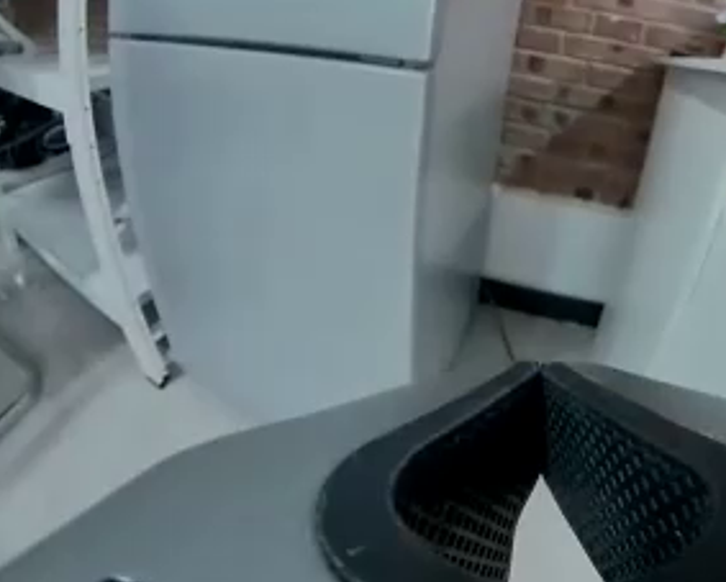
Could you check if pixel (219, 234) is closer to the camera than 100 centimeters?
Yes.

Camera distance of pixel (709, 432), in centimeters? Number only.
5.8

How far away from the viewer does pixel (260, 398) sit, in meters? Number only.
0.785

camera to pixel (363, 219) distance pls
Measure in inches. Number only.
16.8

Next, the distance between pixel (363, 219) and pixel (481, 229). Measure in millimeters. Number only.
489

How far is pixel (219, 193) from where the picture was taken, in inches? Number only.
20.5

